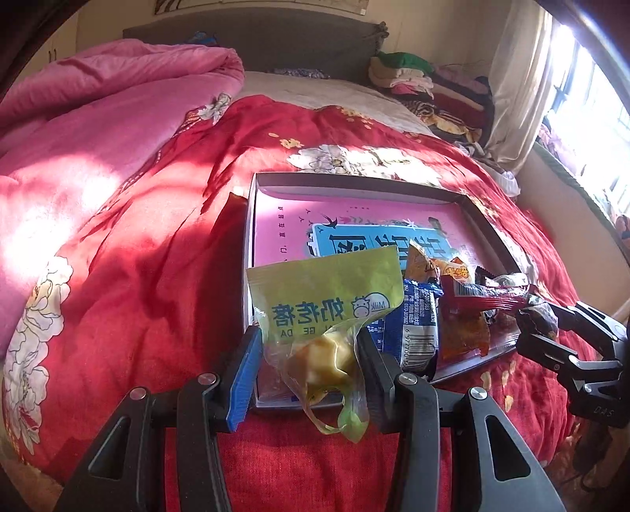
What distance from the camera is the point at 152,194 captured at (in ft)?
0.703

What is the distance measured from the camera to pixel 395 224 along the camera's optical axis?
0.265m

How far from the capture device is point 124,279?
0.167m

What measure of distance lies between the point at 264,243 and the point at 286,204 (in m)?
0.063

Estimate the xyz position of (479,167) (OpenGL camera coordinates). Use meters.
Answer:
(0.454, 0.274, -0.495)

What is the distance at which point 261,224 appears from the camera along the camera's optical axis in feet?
0.757

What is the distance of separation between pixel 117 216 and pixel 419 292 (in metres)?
0.293

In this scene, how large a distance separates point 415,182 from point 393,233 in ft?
0.502

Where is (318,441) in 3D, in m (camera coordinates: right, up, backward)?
(0.005, -0.109, -0.127)

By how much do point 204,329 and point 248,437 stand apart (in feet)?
0.263

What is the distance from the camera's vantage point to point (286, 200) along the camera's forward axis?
26.0cm

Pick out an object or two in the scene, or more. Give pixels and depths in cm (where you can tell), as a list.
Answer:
- headboard (252, 43)
- tray (490, 237): 26.2 cm
- green milk-snack bag (327, 299): 11.7 cm

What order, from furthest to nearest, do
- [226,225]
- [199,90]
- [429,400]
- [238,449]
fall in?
1. [199,90]
2. [226,225]
3. [238,449]
4. [429,400]

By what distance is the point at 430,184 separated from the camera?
1.144 feet

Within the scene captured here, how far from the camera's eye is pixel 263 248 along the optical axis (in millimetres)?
213

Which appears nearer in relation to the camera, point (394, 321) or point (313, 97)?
point (394, 321)

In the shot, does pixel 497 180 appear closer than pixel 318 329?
No

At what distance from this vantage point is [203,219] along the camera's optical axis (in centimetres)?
21.1
